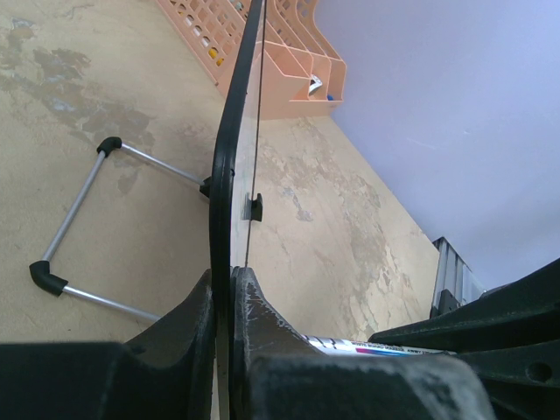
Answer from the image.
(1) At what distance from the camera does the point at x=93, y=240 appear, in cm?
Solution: 26.6
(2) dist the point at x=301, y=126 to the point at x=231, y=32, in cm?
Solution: 20.9
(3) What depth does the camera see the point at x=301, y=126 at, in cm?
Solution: 65.9
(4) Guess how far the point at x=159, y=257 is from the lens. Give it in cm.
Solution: 29.9
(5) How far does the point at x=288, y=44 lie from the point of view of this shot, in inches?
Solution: 28.2
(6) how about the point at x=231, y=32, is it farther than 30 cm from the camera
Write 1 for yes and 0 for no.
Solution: 1
